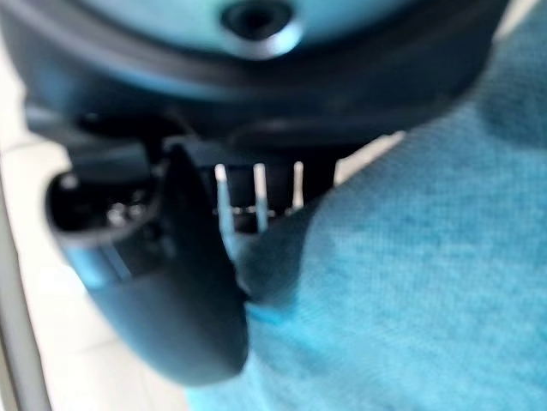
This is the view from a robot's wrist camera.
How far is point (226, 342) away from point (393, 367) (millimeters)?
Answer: I'd say 54 millimeters.
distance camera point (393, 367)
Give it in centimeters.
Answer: Somewhere near 8.0 centimeters.
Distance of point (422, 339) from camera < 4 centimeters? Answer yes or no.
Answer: no
